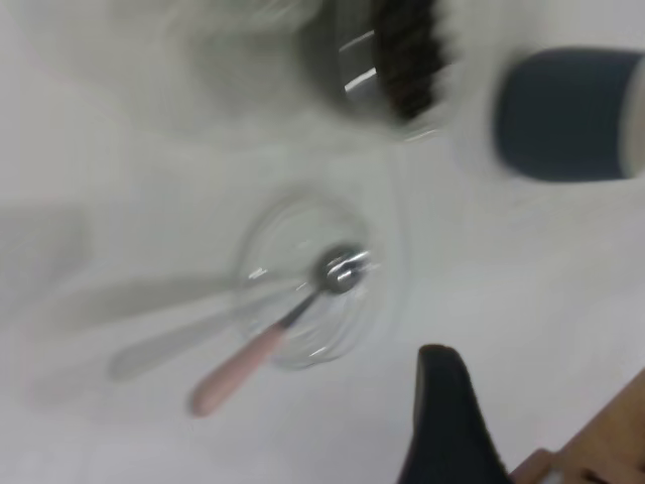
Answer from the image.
Please report the distance between the lens and the surface at column 425, row 463. Report lengths in cm. A rough figure will do.

The distance between the lens and the surface at column 425, row 463 is 9 cm.

Please report the distance between the lens and the surface at column 284, row 149. Report lengths in cm. A rough figure will do.

The distance between the lens and the surface at column 284, row 149 is 30 cm.

Please report the distance between the lens and the surface at column 474, row 231. Report lengths in cm. A rough figure will do.

The distance between the lens and the surface at column 474, row 231 is 45 cm.

Please report the distance between the lens and the surface at column 41, row 459. Report lengths in cm. A rough figure will do.

The distance between the lens and the surface at column 41, row 459 is 24 cm.

Please report the distance between the lens and the surface at column 60, row 411. Report lengths in cm. A rough figure will do.

The distance between the lens and the surface at column 60, row 411 is 24 cm.

Please report the distance between the lens and the surface at column 43, row 320. Report lengths in cm. A rough figure will do.

The distance between the lens and the surface at column 43, row 320 is 23 cm.

If I'm looking through this camera, how far away is the surface at column 175, row 152 (cm)? A rough figure will do.

In camera coordinates, the surface at column 175, row 152 has a depth of 26 cm.

